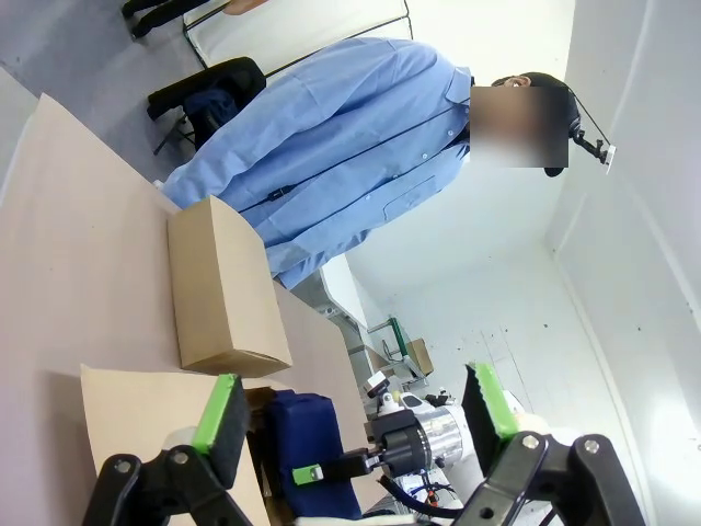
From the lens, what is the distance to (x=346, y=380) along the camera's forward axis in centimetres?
117.5

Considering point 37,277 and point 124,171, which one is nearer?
point 37,277

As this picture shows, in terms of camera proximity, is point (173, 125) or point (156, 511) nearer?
point (156, 511)

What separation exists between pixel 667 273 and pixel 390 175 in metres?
2.585

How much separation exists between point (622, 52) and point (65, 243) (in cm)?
304.5

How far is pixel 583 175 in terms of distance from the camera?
3055mm

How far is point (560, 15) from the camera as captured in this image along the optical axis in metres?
2.346

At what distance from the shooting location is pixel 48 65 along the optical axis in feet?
3.788

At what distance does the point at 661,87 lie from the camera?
172.1cm

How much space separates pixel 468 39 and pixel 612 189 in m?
1.637

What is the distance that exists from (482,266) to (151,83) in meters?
3.583

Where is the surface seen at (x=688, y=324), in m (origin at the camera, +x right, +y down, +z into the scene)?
(2.364, 0.391, 2.032)

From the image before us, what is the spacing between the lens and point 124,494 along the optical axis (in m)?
0.073

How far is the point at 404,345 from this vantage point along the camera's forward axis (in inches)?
93.98

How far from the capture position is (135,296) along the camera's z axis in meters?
0.439

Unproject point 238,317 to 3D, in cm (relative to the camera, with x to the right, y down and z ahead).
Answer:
(-14.5, 6.3, 49.9)

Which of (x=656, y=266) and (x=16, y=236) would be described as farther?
(x=656, y=266)

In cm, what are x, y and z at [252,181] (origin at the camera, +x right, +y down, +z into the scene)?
(-19.7, -17.6, 77.2)

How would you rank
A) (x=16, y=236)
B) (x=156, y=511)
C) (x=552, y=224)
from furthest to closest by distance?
(x=552, y=224), (x=16, y=236), (x=156, y=511)

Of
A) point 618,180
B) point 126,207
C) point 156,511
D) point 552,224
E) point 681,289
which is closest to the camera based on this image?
point 156,511

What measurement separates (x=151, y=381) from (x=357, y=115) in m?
0.603

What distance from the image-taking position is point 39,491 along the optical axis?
0.211 meters

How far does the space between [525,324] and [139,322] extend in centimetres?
393.0
